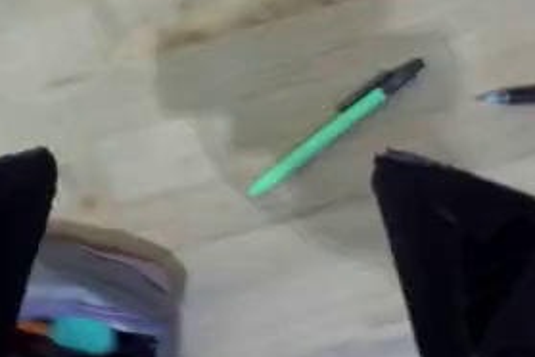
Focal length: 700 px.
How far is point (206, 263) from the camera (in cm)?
49.7
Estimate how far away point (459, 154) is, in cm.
47.8
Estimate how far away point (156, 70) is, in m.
0.48
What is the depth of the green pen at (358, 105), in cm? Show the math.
Physical size: about 14.6 cm
Edges: (247, 190), (420, 59)
Apparent size = sqrt((420 - 247)^2 + (190 - 59)^2) = 217 px
Distance = focal length * physical size / apparent size = 700 * 14.6 / 217 = 47.1 cm
